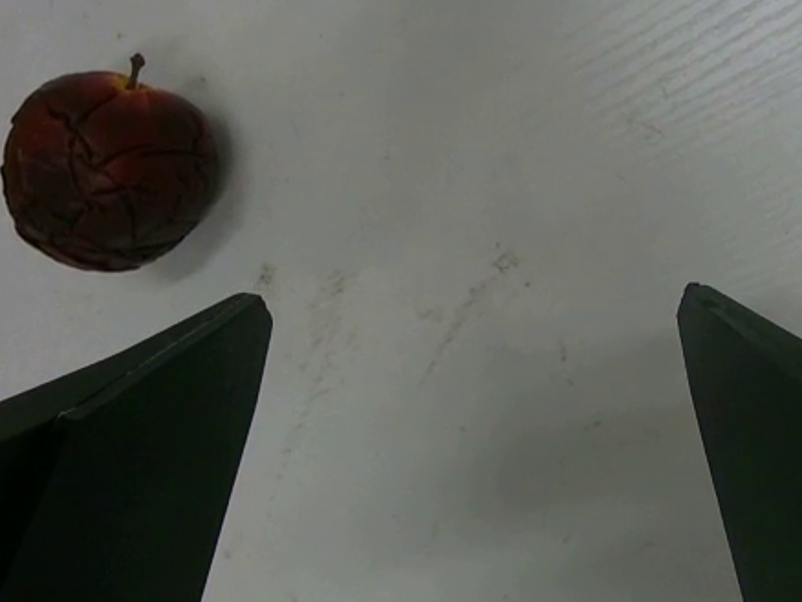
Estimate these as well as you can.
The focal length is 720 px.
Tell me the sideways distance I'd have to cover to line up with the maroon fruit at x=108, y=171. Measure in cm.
11.7 left
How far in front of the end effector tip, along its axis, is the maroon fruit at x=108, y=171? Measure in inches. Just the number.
3.0
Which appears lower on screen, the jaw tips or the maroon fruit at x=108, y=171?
the jaw tips
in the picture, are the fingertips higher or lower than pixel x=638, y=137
lower
